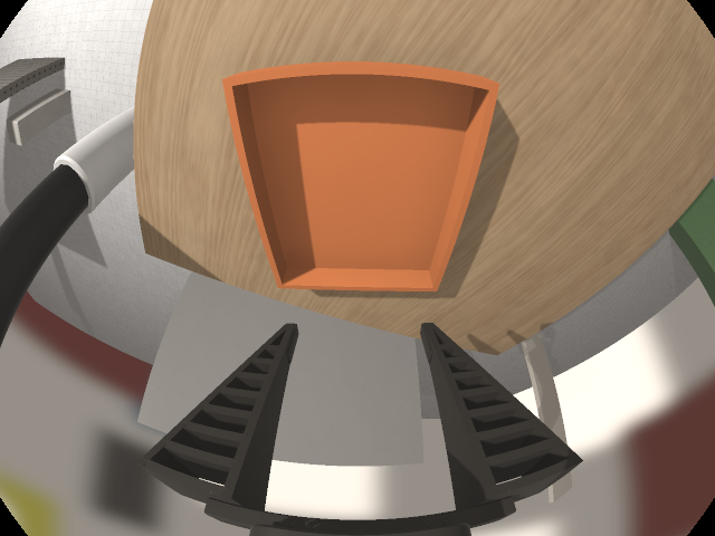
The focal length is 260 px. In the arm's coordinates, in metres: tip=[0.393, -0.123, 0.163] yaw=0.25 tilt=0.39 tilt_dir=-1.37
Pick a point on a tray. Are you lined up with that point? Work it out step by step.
Tray: at (359, 169)
Spot straight below the gripper: (361, 187)
Gap right in the image ≈ -0.002 m
Gap up in the image ≈ 0.018 m
Image right, in the arm's axes = (cos(yaw), sin(yaw)) = (cos(0.25), sin(0.25)) = (0.969, 0.247)
Image up, in the arm's axes = (-sin(yaw), cos(yaw)) = (-0.247, 0.969)
Move = gap right · image right + gap up · image up = -0.002 · (0.969, 0.247) + 0.018 · (-0.247, 0.969) = (-0.006, 0.017) m
Goal = tip + move = (0.393, -0.123) + (-0.006, 0.017) = (0.387, -0.106) m
Distance to move = √((-0.006)² + 0.017²) = 0.018 m
Lined up (within 0.02 m)? 0.018 < 0.02, so yes
